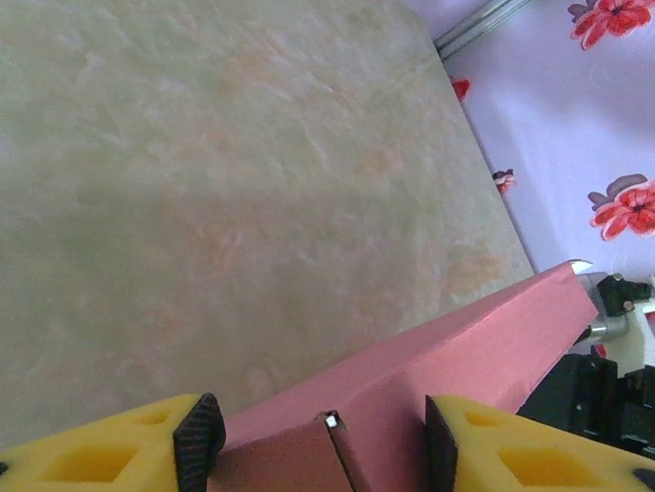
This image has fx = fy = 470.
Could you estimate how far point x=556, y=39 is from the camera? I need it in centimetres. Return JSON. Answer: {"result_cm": 70.2}
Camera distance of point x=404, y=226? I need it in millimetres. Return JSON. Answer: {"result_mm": 405}
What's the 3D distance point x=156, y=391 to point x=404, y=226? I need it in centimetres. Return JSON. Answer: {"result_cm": 26.9}
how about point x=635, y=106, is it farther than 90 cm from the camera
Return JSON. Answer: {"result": false}
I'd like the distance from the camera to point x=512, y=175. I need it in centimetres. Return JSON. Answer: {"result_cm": 75.2}
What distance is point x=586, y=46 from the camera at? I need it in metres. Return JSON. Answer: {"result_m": 0.679}
